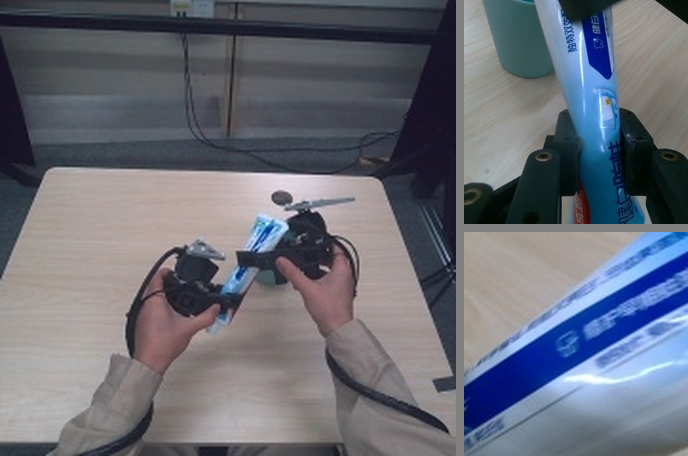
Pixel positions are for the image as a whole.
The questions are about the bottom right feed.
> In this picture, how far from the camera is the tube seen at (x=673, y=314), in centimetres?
I'd estimate 7 centimetres.
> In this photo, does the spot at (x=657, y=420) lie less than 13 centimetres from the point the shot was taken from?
yes
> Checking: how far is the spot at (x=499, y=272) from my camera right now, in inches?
Roughly 13 inches from the viewpoint.
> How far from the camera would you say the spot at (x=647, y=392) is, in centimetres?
Maybe 7 centimetres.
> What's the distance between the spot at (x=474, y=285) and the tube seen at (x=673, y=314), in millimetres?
Looks like 280 millimetres.
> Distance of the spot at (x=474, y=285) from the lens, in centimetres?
Around 33 centimetres.
